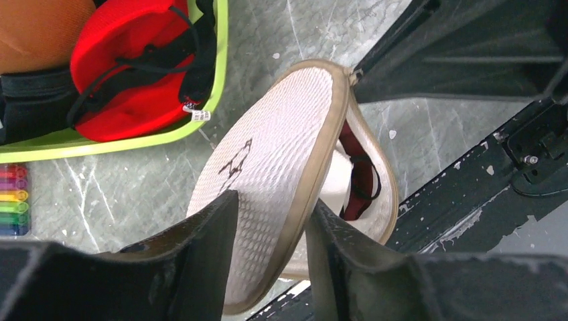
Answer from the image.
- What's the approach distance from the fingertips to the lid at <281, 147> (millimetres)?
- 17 millimetres
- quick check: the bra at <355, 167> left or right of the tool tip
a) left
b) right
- b
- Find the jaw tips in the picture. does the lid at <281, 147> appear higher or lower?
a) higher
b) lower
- a
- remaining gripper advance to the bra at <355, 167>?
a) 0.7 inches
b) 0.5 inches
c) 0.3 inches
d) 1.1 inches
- d
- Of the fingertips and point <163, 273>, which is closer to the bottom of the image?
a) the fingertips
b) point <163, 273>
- b
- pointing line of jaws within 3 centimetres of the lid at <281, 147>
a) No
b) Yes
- b
